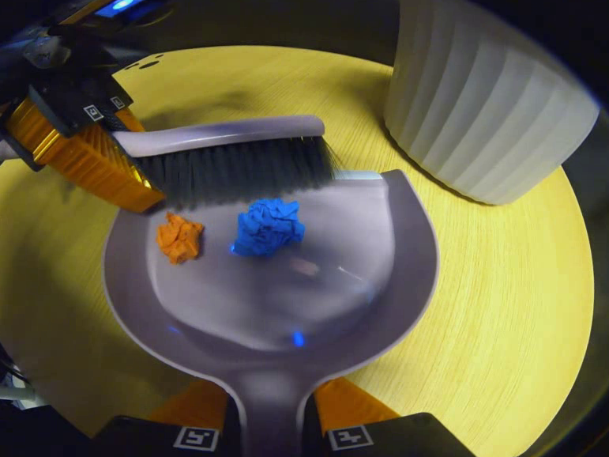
| the crumpled orange paper at (179,237) camera depth | 5.7 inches. |
| the crumpled orange paper at (179,237)–the crumpled blue paper at (267,226) distance | 2.2 inches. |
| deeper object, the lilac dustpan at (376,281) vs pixel (351,341) | The lilac dustpan at (376,281). |
| the crumpled blue paper at (267,226) camera distance | 6.1 inches. |
| pixel (149,401) depth value | 3.8 inches. |
| camera-to-pixel (227,286) distance | 5.7 inches. |
